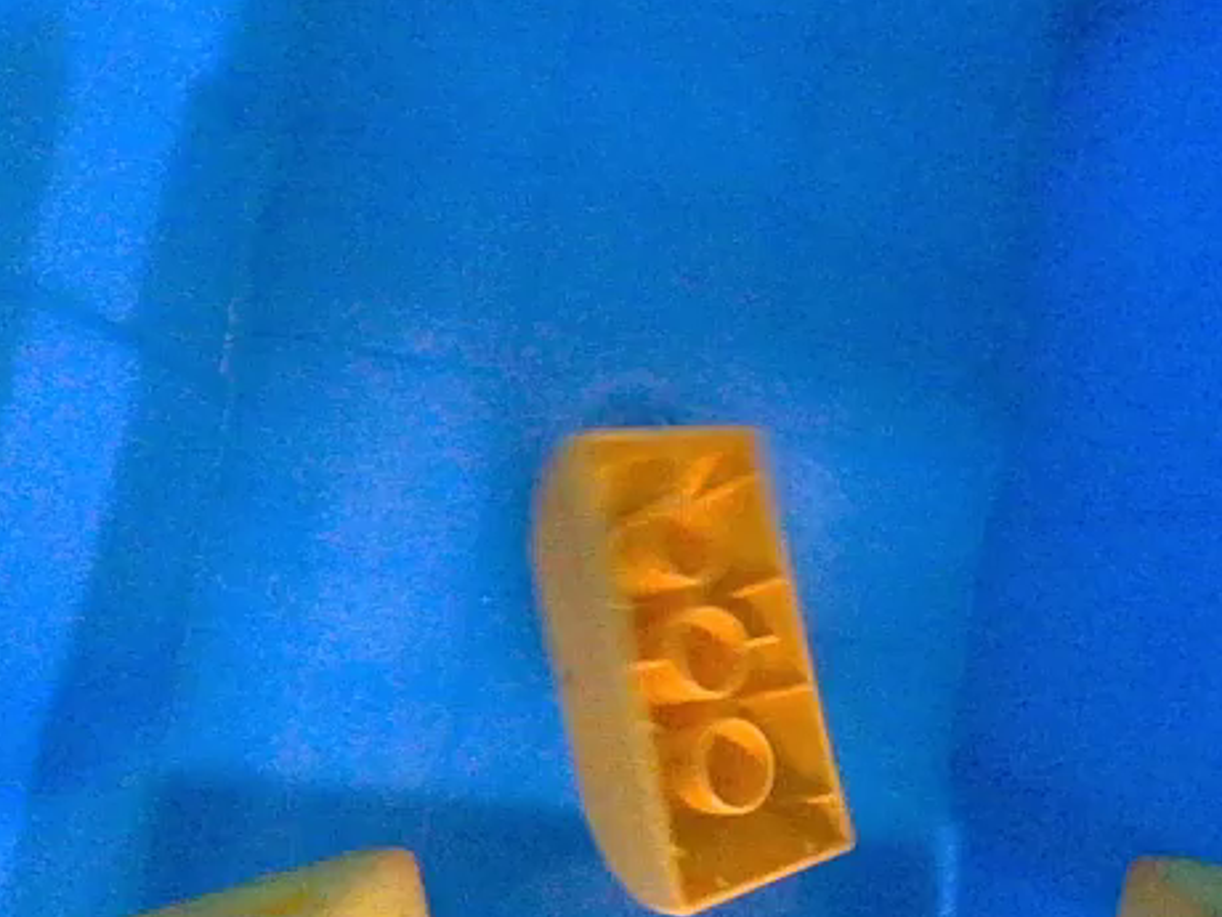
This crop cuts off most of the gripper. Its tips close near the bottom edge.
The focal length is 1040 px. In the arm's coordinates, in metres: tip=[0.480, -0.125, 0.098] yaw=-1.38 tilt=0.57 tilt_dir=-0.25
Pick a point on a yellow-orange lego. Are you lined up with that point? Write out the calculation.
Yellow-orange lego: pixel (689, 665)
Going straight down, the gripper lands at: (690, 816)
Error right in the picture ~ 0.000 m
Error up in the picture ~ 0.018 m
Picture right, in the arm's axes = (cos(yaw), sin(yaw)) = (cos(-1.38), sin(-1.38)) = (0.190, -0.982)
Picture up, in the arm's axes = (-sin(yaw), cos(yaw)) = (0.982, 0.190)
Move = error right * picture right + error up * picture up = 0.000 * (0.190, -0.982) + 0.018 * (0.982, 0.190) = (0.018, 0.003) m
Goal = tip + move = (0.480, -0.125) + (0.018, 0.003) = (0.498, -0.122) m
Distance to move = sqrt(0.018**2 + 0.003**2) = 0.018 m
Lined up (within 0.02 m)? 0.018 < 0.02, so yes
